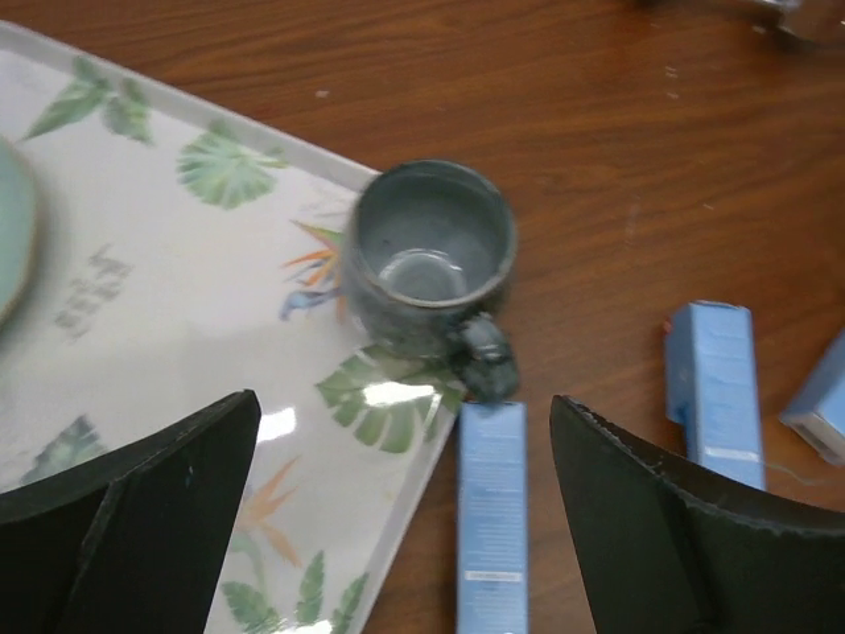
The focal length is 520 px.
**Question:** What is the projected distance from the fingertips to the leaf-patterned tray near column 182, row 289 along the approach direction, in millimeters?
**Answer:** 147mm

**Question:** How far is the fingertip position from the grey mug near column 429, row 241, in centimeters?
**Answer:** 18.6cm

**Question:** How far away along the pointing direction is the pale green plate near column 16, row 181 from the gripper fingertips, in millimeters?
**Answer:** 196mm

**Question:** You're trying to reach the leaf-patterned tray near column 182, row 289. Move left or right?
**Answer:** Left

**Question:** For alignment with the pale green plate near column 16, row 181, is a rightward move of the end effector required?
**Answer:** No

